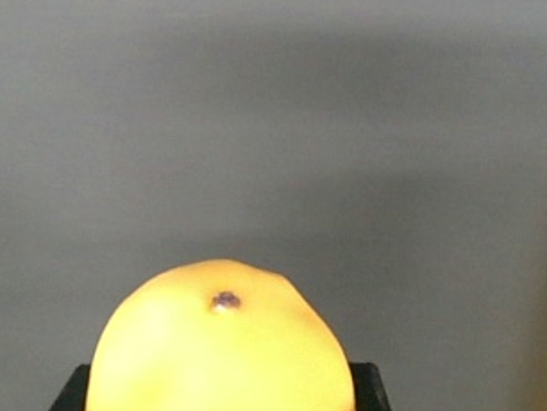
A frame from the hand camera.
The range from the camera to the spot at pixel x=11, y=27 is 25.0cm.
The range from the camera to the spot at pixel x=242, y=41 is 26.1cm.
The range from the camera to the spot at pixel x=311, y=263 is 29.9cm.
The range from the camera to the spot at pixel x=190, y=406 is 12.3cm.
